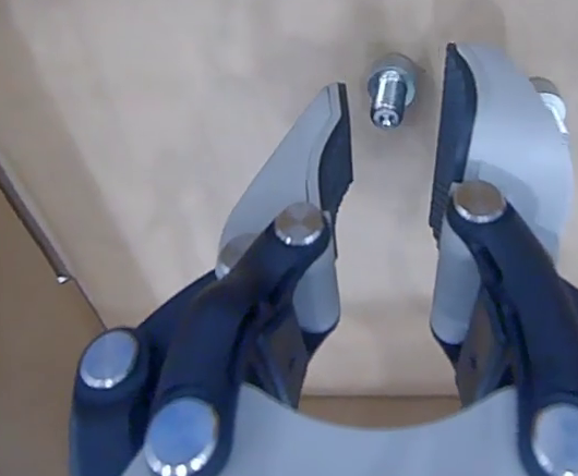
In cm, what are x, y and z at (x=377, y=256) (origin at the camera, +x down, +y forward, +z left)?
(0.6, 17.1, -3.0)

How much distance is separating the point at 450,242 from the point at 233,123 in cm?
8.1

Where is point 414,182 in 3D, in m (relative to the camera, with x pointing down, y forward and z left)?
(-0.015, 0.149, -0.037)

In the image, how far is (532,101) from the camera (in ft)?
0.297

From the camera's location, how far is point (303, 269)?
0.284 feet

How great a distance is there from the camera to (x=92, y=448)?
0.076 metres

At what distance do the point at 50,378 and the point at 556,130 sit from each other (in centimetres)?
18.4

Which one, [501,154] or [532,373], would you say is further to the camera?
[501,154]

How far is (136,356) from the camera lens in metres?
0.082

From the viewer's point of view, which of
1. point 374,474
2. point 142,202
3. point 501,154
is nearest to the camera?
point 374,474

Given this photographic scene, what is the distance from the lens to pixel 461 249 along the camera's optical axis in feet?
0.277

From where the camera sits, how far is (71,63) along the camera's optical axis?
145 mm

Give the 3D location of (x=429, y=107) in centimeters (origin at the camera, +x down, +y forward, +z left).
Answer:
(-3.3, 13.1, -3.8)

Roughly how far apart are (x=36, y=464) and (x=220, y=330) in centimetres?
15.3

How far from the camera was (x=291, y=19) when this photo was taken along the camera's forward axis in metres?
0.122

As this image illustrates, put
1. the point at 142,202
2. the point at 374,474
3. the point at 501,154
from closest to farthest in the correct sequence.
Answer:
the point at 374,474 → the point at 501,154 → the point at 142,202

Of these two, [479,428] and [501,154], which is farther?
[501,154]

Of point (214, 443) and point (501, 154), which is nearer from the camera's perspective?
point (214, 443)

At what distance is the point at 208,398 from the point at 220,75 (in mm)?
90

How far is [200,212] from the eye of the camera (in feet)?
0.568

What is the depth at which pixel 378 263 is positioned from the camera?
173mm

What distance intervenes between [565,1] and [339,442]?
102 mm

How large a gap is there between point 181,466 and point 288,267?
3.1cm
